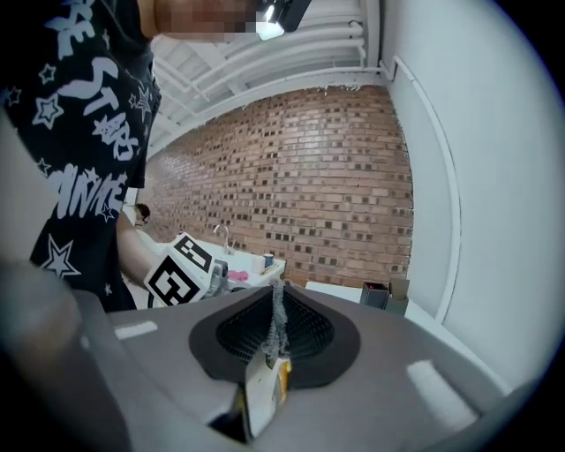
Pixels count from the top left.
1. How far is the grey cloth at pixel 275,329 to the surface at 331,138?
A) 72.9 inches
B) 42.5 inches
B)
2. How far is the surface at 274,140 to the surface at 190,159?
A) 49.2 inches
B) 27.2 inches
A)
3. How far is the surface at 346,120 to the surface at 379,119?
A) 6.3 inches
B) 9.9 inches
B)
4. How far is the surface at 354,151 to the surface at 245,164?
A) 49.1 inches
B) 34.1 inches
B)
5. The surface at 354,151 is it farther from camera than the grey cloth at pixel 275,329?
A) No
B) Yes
B)
